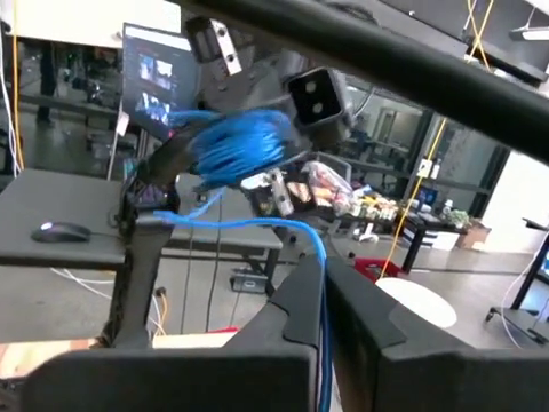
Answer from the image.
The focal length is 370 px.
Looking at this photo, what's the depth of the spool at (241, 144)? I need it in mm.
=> About 194 mm
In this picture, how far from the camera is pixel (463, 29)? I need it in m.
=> About 3.901 m
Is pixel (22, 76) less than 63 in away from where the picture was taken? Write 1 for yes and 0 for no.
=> 0
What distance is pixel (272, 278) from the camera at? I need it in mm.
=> About 3057 mm
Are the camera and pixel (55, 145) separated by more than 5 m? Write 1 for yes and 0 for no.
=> 0
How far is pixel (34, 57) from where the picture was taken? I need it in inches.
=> About 120.3 in
